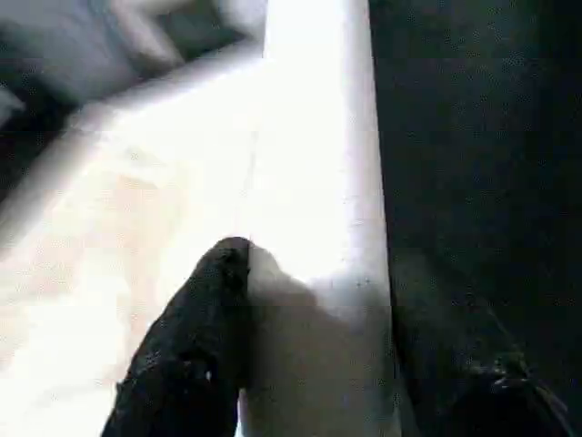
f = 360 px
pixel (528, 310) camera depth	19.0 centimetres
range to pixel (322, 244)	9.2 centimetres
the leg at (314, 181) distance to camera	9.9 centimetres
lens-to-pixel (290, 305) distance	8.7 centimetres
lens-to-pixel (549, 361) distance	17.1 centimetres
